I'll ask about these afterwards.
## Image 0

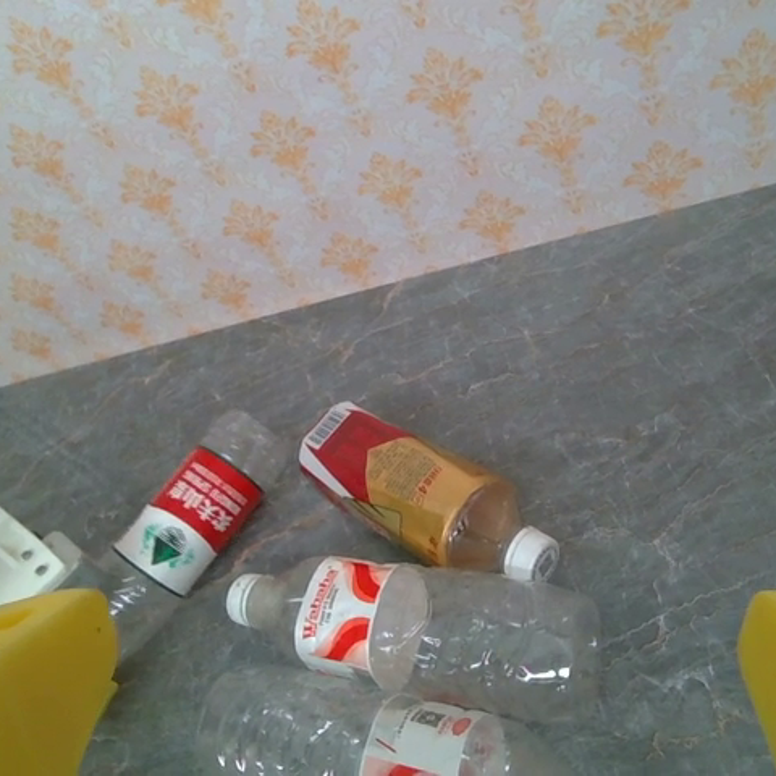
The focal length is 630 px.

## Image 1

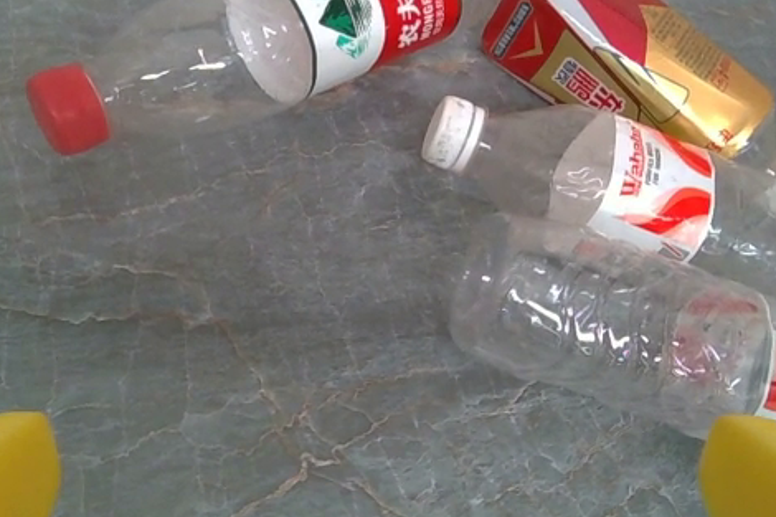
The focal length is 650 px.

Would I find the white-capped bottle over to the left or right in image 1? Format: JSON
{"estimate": "right"}

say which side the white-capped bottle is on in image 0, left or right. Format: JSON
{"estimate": "left"}

